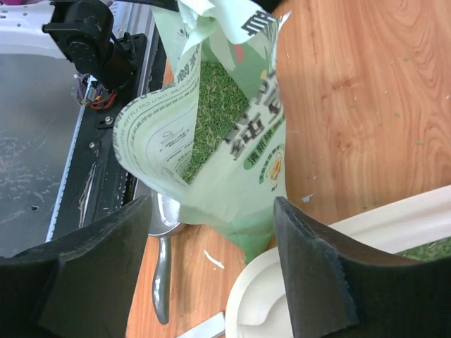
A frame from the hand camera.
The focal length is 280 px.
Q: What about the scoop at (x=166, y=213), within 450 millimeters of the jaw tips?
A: Yep.
